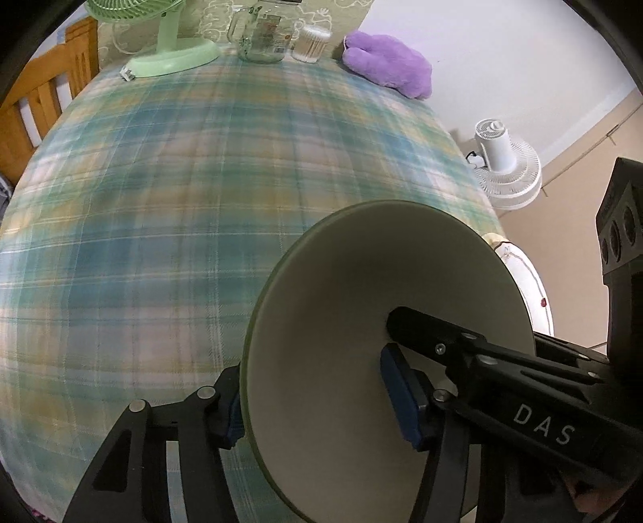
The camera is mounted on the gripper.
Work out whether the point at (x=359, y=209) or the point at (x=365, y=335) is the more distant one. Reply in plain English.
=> The point at (x=365, y=335) sits farther back.
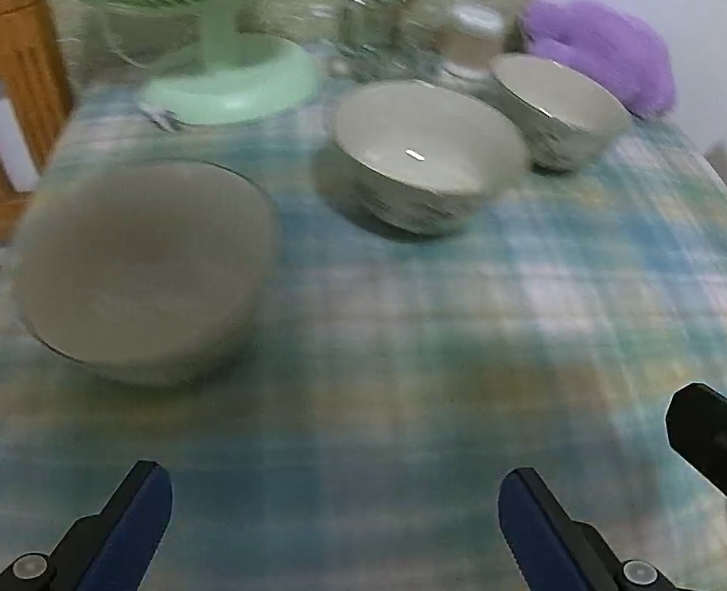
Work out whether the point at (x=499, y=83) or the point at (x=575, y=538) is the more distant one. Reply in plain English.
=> The point at (x=499, y=83) sits farther back.
